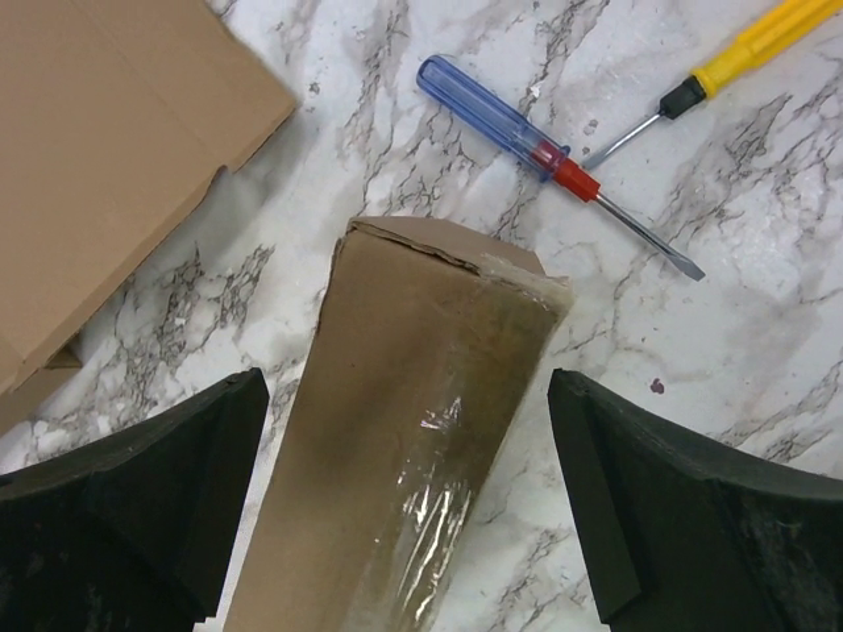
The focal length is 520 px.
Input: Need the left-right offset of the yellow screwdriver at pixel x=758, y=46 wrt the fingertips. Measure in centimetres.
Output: right by 17.2 cm
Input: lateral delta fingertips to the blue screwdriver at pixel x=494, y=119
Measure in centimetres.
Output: right by 4.5 cm
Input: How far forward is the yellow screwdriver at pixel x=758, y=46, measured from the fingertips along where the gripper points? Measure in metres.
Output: 0.185 m
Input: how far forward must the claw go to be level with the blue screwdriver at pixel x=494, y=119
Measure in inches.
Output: 7.3 in
